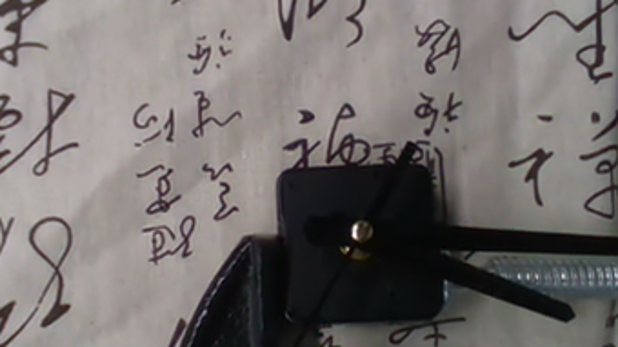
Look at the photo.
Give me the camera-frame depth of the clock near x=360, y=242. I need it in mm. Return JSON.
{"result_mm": 267}
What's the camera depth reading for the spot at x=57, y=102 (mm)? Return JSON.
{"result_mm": 299}
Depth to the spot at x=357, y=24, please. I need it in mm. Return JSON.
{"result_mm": 309}
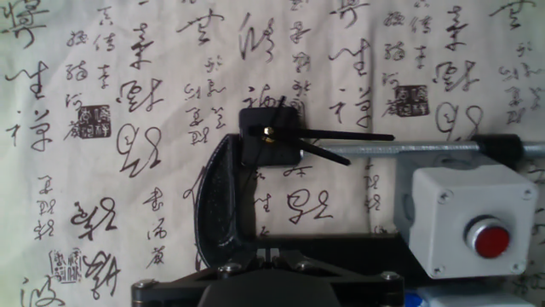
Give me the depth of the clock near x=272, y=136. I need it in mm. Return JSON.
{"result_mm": 336}
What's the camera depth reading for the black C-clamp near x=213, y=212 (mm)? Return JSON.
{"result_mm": 348}
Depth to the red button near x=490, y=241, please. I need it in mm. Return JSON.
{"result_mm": 265}
